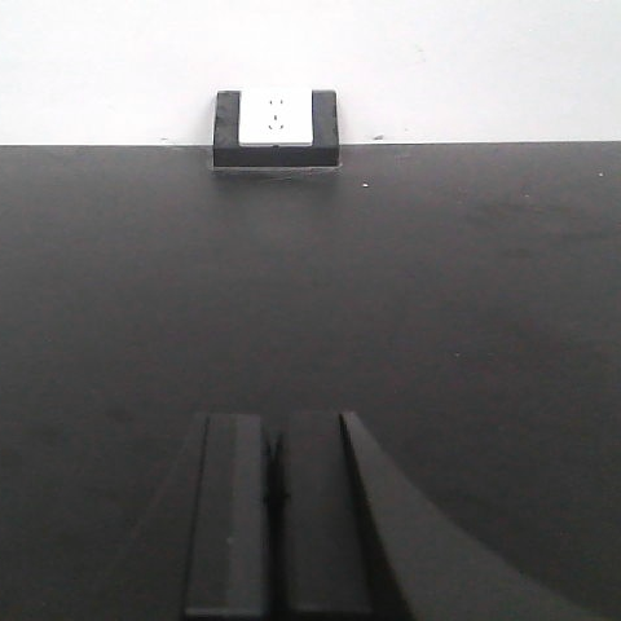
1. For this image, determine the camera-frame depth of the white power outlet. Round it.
approx. 30 in
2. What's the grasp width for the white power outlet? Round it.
approx. 3 in
